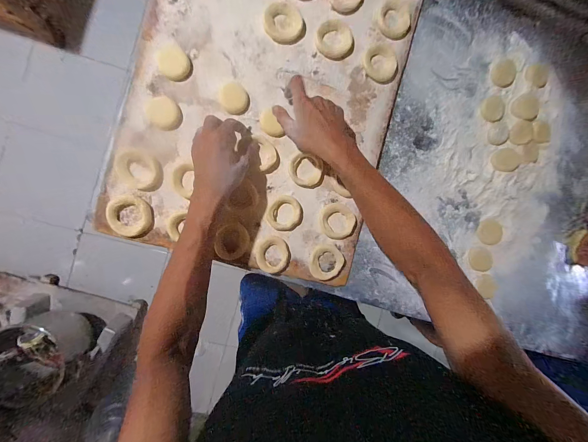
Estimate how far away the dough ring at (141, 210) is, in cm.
40.0
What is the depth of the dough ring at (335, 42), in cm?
43.3
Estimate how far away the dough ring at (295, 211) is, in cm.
43.7
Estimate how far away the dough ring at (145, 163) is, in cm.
39.5
